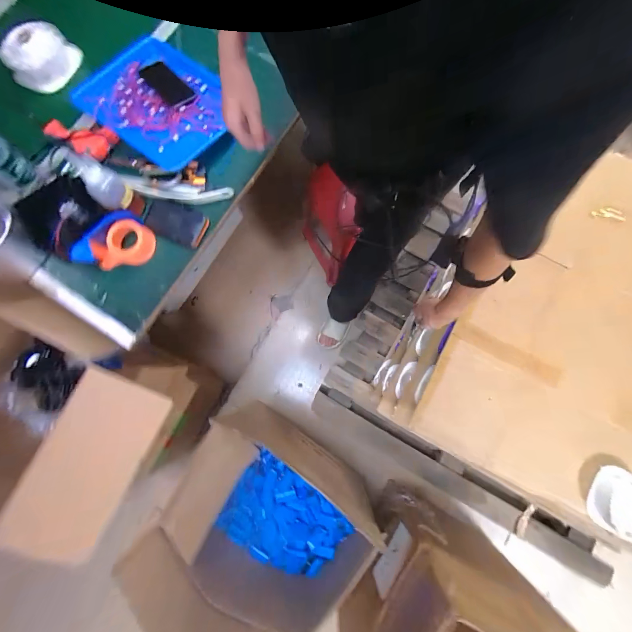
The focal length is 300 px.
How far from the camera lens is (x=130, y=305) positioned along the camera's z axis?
60.4 cm

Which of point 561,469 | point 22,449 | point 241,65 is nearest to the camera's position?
point 241,65

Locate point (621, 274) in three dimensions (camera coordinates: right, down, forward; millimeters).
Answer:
(801, -108, 778)

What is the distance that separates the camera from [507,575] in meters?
0.879

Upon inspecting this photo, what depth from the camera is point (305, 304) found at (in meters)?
1.334

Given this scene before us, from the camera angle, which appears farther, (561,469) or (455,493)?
(455,493)

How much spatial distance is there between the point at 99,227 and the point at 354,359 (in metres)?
0.893

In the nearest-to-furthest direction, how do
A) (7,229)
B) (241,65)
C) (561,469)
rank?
(241,65) < (7,229) < (561,469)

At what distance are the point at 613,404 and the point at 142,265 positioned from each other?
1126 mm

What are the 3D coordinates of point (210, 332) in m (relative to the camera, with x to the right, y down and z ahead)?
(-0.450, 0.072, 1.271)

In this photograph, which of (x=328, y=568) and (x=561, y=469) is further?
(x=328, y=568)

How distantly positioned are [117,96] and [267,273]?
0.757 metres

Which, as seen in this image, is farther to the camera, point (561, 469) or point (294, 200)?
point (294, 200)

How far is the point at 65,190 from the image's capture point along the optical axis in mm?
616

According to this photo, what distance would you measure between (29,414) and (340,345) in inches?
41.66

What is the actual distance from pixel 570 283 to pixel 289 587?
48.85 inches

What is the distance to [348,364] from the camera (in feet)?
3.997

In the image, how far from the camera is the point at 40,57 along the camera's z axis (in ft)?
2.209

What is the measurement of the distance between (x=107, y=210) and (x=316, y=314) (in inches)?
34.79

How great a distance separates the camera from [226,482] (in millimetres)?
803

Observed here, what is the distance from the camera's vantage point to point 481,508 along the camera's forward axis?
1045 mm

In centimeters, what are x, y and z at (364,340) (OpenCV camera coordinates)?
(19.7, 10.1, 120.6)

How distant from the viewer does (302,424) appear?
1.195 m
